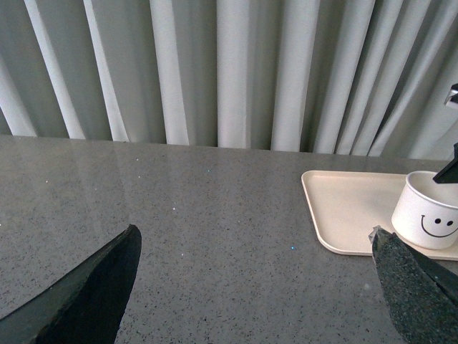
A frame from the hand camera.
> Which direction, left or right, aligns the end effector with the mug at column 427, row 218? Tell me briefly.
Right, that's it.
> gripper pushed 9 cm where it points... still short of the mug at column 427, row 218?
Yes.
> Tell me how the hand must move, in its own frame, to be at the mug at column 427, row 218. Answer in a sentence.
Move the gripper 26.0 cm right, 17.0 cm down and 22.3 cm forward.
